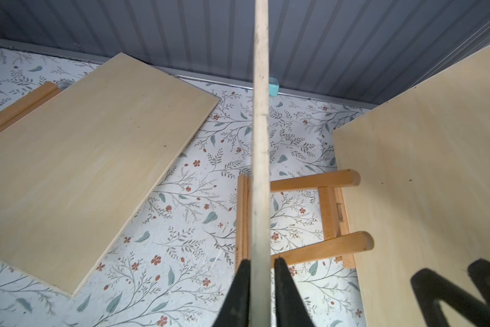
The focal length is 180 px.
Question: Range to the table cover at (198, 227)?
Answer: 39.0 cm.

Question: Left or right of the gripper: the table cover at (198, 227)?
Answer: Left.

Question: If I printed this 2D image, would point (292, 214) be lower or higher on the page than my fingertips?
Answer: Higher.

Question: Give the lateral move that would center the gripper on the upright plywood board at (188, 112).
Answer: Left by 17.8 cm.

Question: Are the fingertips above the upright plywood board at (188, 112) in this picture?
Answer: No.

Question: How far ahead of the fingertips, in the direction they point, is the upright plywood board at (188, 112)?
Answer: 39.2 cm.

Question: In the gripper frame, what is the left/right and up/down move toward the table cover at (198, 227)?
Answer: Left by 13.4 cm and down by 20.1 cm.

